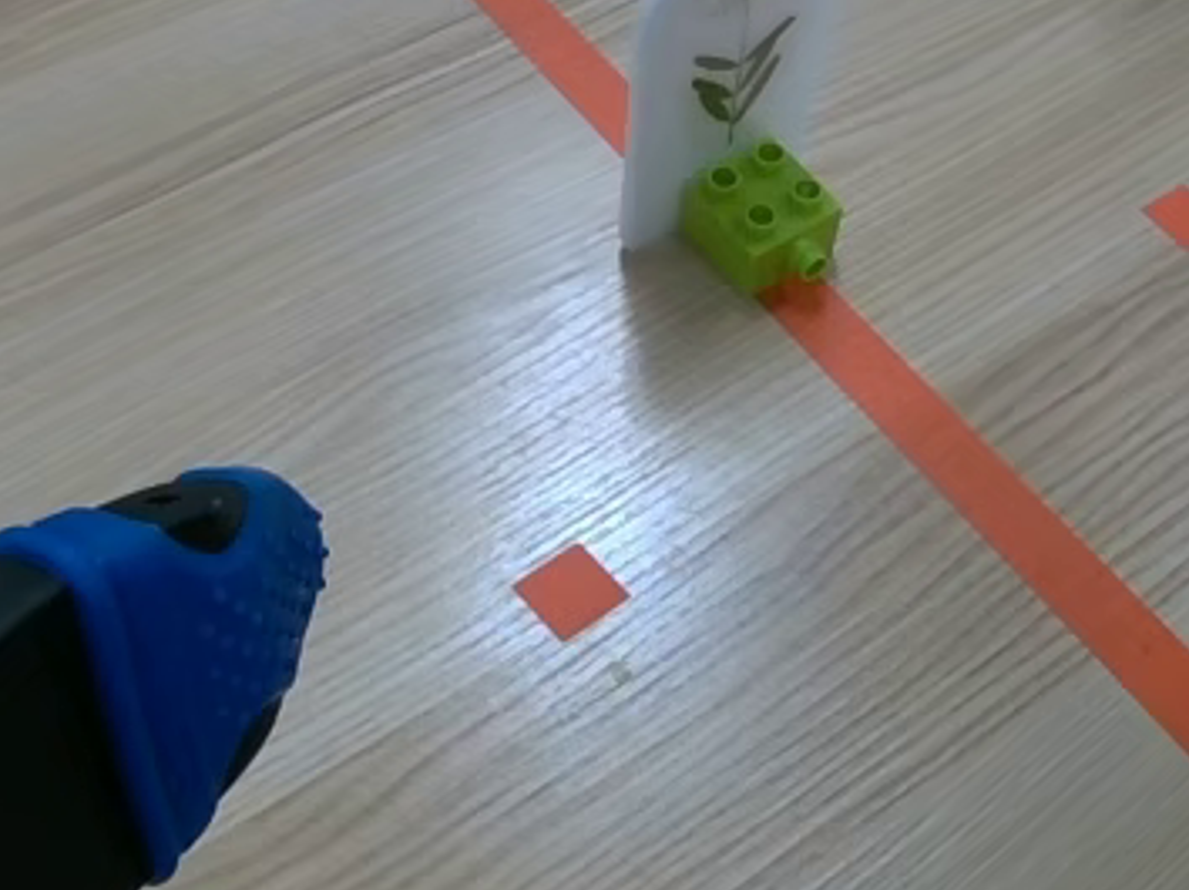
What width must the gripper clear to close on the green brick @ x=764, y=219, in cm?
4 cm

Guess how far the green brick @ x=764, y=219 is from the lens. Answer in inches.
14 in

